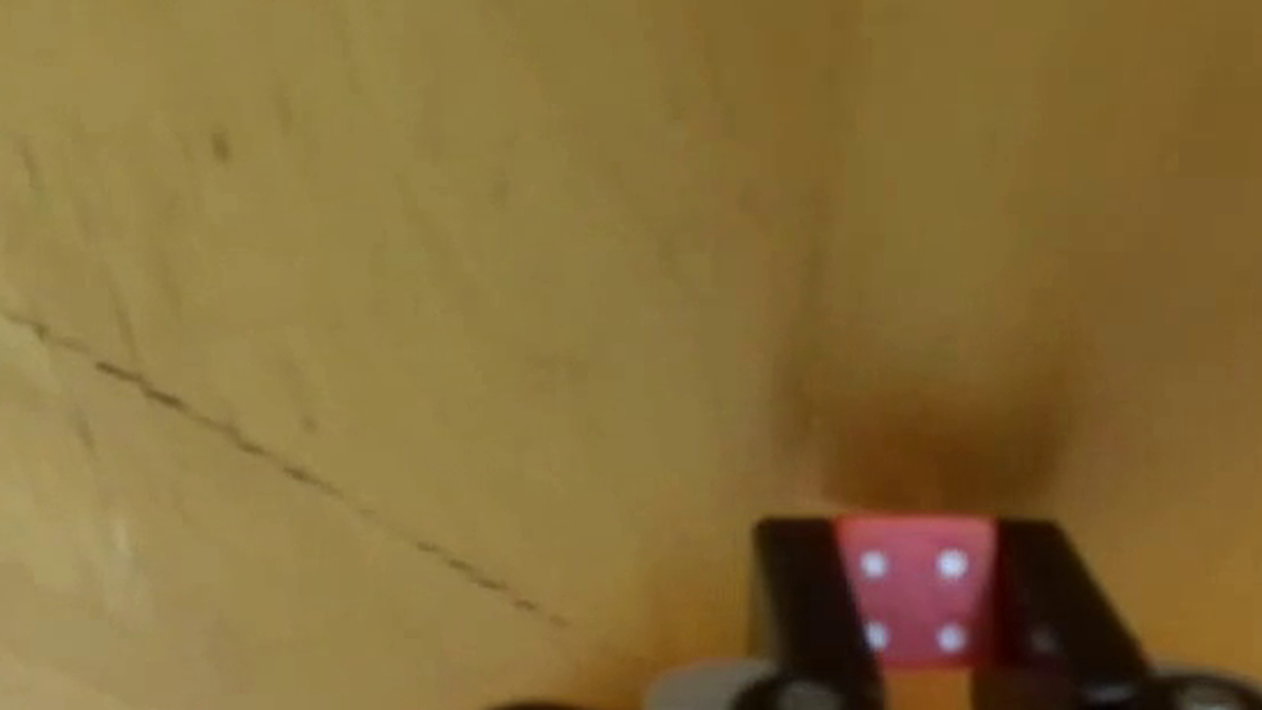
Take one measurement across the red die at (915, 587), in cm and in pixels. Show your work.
Actual span ≈ 1.5 cm
Edges: (915, 515), (915, 669)
Span in pixels = 669 - 515 = 154 px
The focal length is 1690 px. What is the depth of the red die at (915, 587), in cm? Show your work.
Depth = focal length · actual span / span in pixels = 1690 · 1.5 / 154 = 16.5 cm
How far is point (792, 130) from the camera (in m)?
0.142
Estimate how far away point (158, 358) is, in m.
0.175
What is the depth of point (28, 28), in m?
0.144
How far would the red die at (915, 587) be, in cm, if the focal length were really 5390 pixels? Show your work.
Depth = focal length · actual span / span in pixels = 5390 · 1.5 / 154 = 52.5 cm
